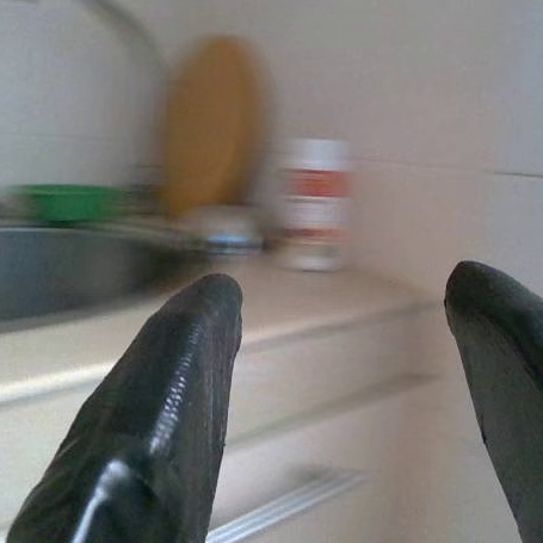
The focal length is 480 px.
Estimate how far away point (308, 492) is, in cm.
37.5
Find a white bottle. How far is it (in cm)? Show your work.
Pixel: (315, 165)
Edge pixels: (312, 270), (317, 140)
Span in pixels = √((317 − 312)² + (270 − 140)²) = 130 px
Actual span ≈ 13.4 cm
Distance from the camera = focal length × actual span / span in pixels = 480 × 13.4 / 130 = 49.5 cm
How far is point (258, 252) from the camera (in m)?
0.576
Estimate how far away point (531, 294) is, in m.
0.081
